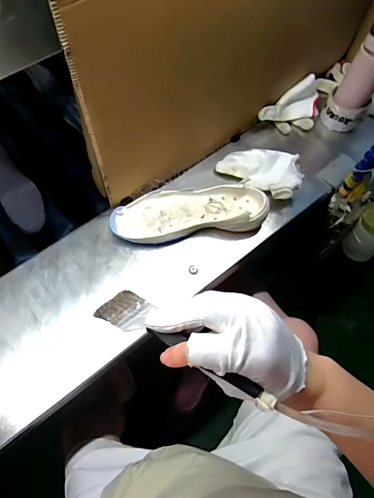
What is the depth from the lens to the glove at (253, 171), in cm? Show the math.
Edge pixels: (216, 163), (302, 180)
True size across the line of sight ≈ 17.5 cm
Size in pixels = √((302 − 216)² + (180 − 163)²) = 88 px
Focal length ≈ 350 px
Distance from the camera = focal length × true size ÷ size in pixels = 350 × 17.5 ÷ 88 = 69.6 cm
